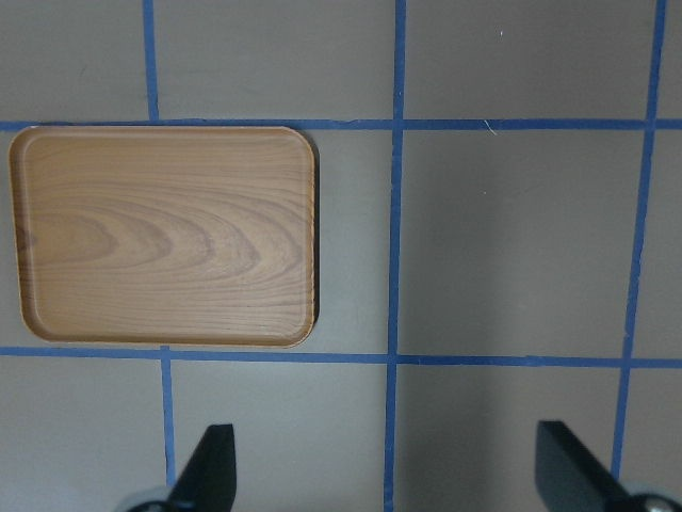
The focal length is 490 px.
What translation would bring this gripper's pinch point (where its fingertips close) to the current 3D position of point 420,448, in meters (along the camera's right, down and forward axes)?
(0.070, 0.147, 0.370)

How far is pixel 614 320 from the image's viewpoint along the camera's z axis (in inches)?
19.75

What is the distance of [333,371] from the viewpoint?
1.711 ft

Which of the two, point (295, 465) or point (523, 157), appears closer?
point (523, 157)

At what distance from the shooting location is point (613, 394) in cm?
51.3

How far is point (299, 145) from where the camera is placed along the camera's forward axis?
48.6 centimetres

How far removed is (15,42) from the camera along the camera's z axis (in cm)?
48.4

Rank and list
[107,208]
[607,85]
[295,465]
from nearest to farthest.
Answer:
1. [607,85]
2. [107,208]
3. [295,465]

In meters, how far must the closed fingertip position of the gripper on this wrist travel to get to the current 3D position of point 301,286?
0.352

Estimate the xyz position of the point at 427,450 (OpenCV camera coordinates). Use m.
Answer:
(0.090, 0.207, 0.531)

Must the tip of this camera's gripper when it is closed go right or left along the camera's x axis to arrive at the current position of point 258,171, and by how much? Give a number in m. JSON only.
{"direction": "left", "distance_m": 0.098}

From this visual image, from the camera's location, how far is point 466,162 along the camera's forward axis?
19.09 inches

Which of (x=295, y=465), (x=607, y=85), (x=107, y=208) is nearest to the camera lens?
(x=607, y=85)

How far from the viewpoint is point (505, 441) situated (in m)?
0.525

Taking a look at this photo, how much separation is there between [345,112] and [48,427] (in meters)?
0.468

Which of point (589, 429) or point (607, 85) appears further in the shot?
point (589, 429)

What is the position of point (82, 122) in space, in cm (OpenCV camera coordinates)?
(-26.1, -13.6, 49.3)

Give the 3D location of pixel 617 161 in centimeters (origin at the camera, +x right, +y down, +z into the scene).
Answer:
(26.6, -9.4, 47.9)

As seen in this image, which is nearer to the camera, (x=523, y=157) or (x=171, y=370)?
(x=523, y=157)

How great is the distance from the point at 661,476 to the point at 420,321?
12.17 inches

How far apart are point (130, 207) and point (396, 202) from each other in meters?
0.270

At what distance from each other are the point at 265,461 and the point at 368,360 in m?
0.161

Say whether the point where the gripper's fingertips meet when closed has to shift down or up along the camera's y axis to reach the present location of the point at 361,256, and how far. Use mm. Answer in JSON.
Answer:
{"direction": "up", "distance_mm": 59}

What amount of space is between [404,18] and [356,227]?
0.203 metres

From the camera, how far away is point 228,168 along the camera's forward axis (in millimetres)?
493

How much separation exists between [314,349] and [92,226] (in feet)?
0.858

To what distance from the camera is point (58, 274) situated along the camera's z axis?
515 millimetres
